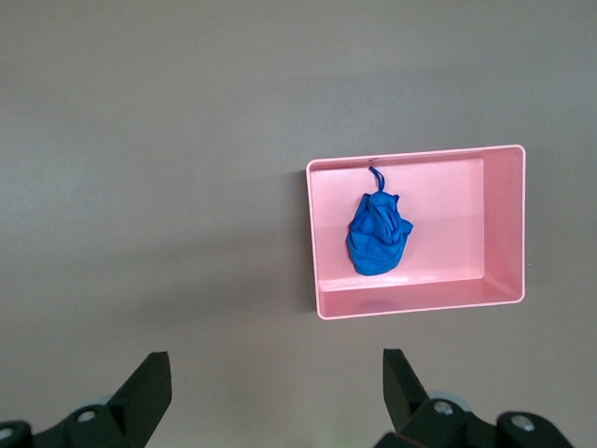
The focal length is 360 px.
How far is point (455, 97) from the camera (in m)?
0.594
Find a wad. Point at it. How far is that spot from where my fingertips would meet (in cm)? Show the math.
Where the fingertips would meet: pixel (277, 356), depth: about 16.4 cm
Wad: pixel (377, 235), depth: about 59.6 cm
Forward = object depth - fingertip depth = 59.6 - 16.4 = 43.2 cm
Right of the fingertips: about 13.7 cm
Down from the fingertips: about -4.3 cm
Distance = sqrt(forward^2 + right^2 + down^2) = sqrt(43.2^2 + 13.7^2 + (-4.3)^2) = 45.5 cm
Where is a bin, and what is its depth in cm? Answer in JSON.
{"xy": [504, 224], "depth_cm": 57.6}
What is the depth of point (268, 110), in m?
0.593
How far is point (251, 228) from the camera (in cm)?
62.3
